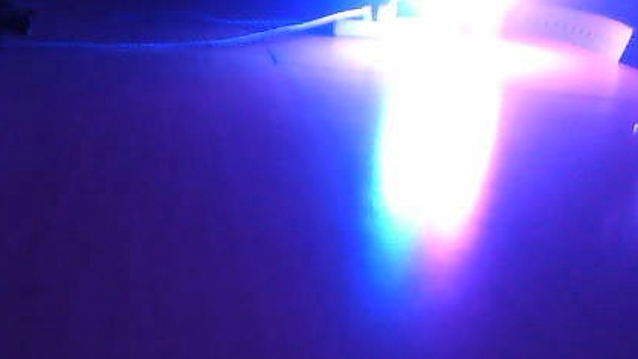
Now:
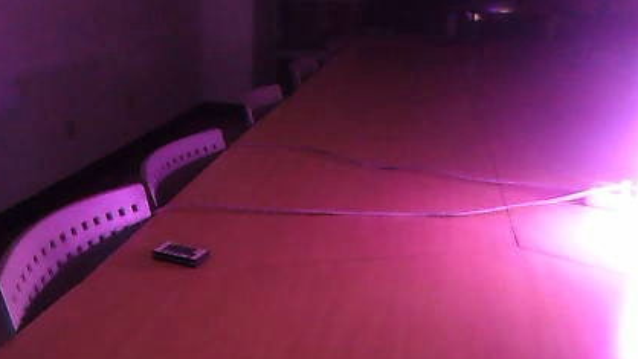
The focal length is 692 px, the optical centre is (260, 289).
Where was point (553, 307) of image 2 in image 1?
[309, 96]
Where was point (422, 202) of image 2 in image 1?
[178, 41]
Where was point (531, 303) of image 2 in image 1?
[290, 95]
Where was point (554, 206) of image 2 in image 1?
[310, 36]
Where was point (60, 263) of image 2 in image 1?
out of view
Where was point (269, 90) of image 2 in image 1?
out of view
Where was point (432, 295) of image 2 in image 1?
[194, 95]
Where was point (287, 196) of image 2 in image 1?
[32, 40]
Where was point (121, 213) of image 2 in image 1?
out of view
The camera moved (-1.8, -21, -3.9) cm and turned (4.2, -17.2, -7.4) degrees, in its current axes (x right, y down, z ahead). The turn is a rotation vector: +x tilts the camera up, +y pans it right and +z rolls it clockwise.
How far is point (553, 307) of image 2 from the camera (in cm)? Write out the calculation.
Match in image 1: (309, 96)
Lens distortion: small
With the camera's turn undone = (309, 96) rotated by (-4.2, 17.2, 7.4) degrees = (549, 160)
Parallax in y = 160 - 307 = -147 px
Pixels from centre = 160 - 289 = -129 px
Depth = (focal length * move down - pixels from centre * move ahead) / parallax = (692 * (-21) - (-129) * (-3.9)) / (-147) = (-14532 - 503.1) / (-147) = -15035.1 / (-147) = 102.3 cm
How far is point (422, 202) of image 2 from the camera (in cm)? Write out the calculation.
Match in image 1: (178, 41)
Lens distortion: small
With the camera's turn undone = (178, 41) rotated by (-4.2, 17.2, 7.4) degrees = (416, 99)
Parallax in y = 99 - 202 = -103 px
Pixels from centre = 99 - 289 = -190 px
Depth = (focal length * move down - pixels from centre * move ahead) / parallax = (692 * (-21) - (-190) * (-3.9)) / (-103) = (-14532 - 741) / (-103) = -15273 / (-103) = 148.3 cm
